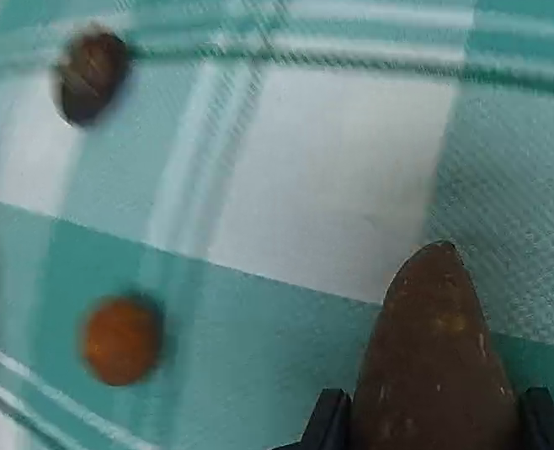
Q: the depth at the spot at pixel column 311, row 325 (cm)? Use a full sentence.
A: Seen from the camera, the spot at pixel column 311, row 325 lies at a depth of 16.0cm.
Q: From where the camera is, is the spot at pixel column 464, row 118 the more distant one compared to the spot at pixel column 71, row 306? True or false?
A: False.
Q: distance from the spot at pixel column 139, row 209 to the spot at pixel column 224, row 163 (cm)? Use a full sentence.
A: From the spot at pixel column 139, row 209 to the spot at pixel column 224, row 163 it is 4.2cm.
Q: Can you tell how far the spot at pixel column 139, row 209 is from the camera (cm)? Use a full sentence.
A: In this image, the depth of the spot at pixel column 139, row 209 is roughly 20.5cm.
